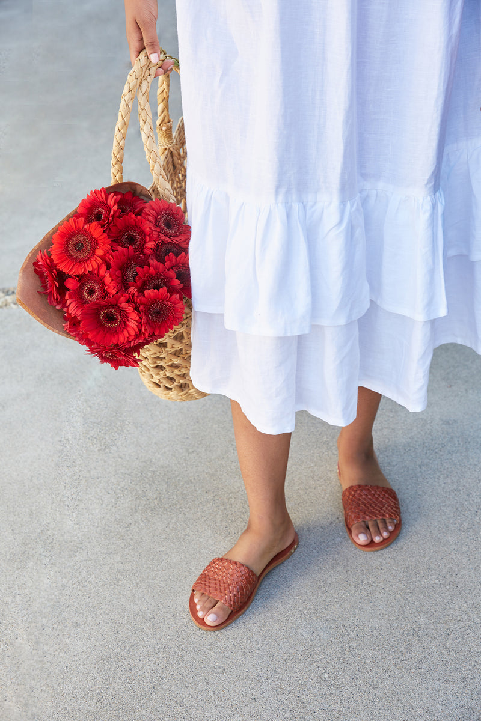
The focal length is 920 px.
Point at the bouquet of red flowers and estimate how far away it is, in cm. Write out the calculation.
Position in the image: (118, 273)
Edges: (104, 361), (131, 192)
Apparent span = √((131 − 104)² + (361 − 192)²) = 171 px
Physical span ≈ 24.0 cm
Distance from the camera = focal length × physical span / apparent span = 920 × 24.0 / 171 = 129.1 cm
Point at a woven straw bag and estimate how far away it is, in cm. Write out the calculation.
Position in the image: (163, 186)
Edges: (143, 50), (143, 382)
Apparent span = 382 − 50 = 332 px
Physical span ≈ 51.6 cm
Distance from the camera = focal length × physical span / apparent span = 920 × 51.6 / 332 = 143.0 cm
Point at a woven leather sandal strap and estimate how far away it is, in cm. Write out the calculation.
Position in the image: (226, 581)
Edges: (199, 577), (254, 587)
Apparent span = √((254 − 199)² + (587 − 577)²) = 56 px
Physical span ≈ 9.5 cm
Distance from the camera = focal length × physical span / apparent span = 920 × 9.5 / 56 = 156.1 cm
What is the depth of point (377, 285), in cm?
134.3
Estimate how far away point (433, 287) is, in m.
1.292
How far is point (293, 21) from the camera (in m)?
1.151
